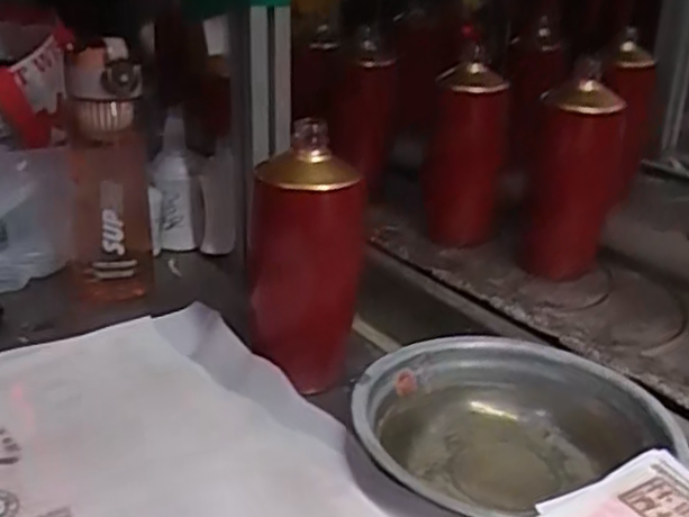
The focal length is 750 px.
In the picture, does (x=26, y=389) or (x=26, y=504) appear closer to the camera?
(x=26, y=504)

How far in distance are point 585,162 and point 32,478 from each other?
0.580 meters

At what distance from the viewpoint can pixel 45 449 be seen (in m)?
0.485

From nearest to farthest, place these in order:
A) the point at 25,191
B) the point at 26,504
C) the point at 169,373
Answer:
the point at 26,504
the point at 169,373
the point at 25,191

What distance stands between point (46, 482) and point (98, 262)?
257 mm

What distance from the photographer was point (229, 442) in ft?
1.646

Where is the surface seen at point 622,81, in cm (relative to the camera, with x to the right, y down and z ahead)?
(32.0, -20.4, 87.4)

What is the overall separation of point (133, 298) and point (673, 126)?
0.898 meters

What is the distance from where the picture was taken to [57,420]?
508 millimetres

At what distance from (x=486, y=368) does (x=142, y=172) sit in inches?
15.75

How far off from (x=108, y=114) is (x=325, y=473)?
0.349m

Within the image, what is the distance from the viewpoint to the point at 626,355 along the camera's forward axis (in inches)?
24.03

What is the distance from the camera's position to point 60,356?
56.7 cm

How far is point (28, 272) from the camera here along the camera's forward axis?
69.7cm

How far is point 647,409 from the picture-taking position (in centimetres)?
50.8

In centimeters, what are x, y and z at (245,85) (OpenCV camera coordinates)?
(-12.3, -21.4, 93.4)

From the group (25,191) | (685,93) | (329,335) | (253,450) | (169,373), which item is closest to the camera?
(253,450)

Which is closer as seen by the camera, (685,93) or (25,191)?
(25,191)

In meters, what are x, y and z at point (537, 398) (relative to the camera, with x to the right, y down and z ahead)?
(0.137, 0.099, 0.536)

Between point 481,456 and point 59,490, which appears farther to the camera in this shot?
point 481,456

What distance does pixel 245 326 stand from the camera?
614 mm

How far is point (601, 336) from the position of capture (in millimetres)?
647

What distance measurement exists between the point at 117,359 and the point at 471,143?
447mm
